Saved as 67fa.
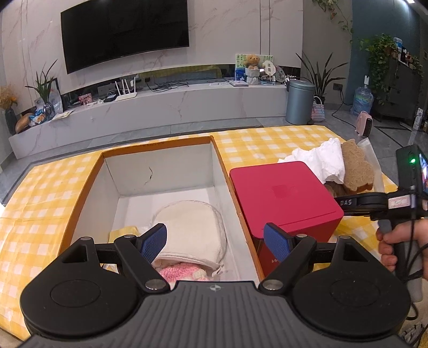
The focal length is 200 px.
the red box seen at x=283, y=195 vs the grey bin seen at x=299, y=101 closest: red box
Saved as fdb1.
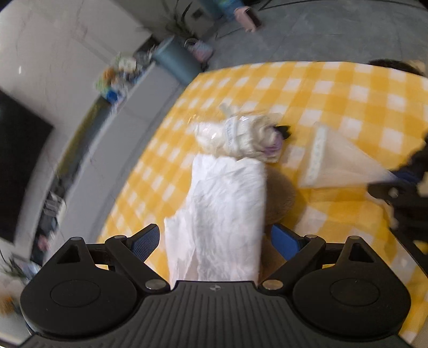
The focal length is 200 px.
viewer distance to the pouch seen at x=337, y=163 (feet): 0.5
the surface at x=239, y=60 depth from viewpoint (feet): 3.9
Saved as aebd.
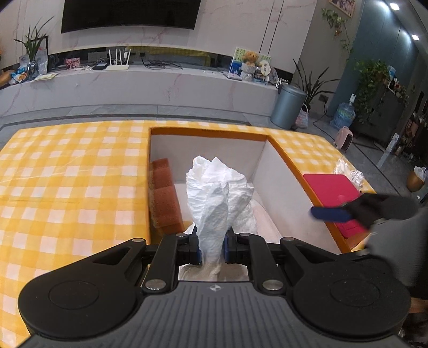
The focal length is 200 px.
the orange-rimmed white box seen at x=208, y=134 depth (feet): 1.0
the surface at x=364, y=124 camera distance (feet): 7.1
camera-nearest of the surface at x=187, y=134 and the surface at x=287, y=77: surface at x=187, y=134
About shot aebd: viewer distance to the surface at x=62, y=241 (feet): 0.7
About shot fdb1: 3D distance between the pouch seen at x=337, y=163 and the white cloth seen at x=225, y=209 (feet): 0.3
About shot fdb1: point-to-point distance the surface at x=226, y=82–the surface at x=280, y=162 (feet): 0.8
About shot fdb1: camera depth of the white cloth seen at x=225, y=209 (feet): 0.5
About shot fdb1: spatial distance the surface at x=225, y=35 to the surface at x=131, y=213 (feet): 6.4
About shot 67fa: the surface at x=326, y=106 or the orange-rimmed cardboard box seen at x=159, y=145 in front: orange-rimmed cardboard box seen at x=159, y=145
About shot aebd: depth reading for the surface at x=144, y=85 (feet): 4.7
